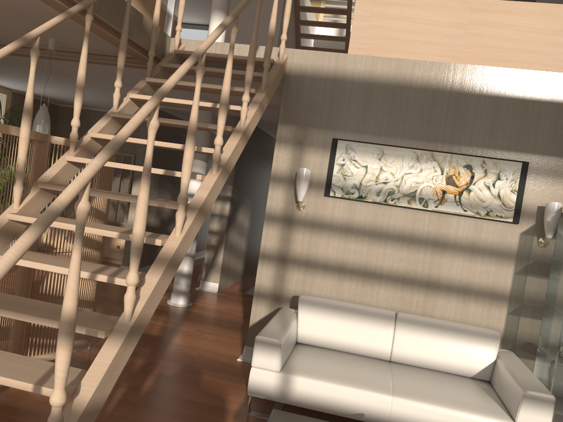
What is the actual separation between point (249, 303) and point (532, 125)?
3.91m

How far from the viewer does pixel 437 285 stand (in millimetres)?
3925

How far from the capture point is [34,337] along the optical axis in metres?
3.29

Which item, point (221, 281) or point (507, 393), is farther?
point (221, 281)

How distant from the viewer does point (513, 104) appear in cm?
380

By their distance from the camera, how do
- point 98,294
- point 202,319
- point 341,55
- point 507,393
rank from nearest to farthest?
point 507,393 → point 341,55 → point 202,319 → point 98,294

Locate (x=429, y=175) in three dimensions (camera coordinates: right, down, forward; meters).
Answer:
(1.18, -0.29, 3.91)

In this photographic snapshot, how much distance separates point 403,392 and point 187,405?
1405 mm

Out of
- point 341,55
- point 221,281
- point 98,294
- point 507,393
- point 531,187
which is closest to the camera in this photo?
point 507,393

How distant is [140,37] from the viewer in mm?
3806

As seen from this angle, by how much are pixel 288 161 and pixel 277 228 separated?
58cm

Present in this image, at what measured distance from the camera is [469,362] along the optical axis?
3.41 metres

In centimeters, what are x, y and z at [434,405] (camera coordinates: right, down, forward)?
(90, 115, 288)

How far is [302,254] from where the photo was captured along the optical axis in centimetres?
413

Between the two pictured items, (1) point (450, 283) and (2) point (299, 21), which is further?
(2) point (299, 21)

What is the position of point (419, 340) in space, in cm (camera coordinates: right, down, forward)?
(99, 93, 349)

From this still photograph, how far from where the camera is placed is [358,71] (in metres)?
4.02

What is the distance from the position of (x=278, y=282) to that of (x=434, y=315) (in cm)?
130

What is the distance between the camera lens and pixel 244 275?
801 cm

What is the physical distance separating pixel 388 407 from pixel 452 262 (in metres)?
1.44

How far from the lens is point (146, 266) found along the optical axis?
7.09m

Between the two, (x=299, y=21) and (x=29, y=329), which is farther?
(x=299, y=21)

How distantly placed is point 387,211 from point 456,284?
0.80 metres
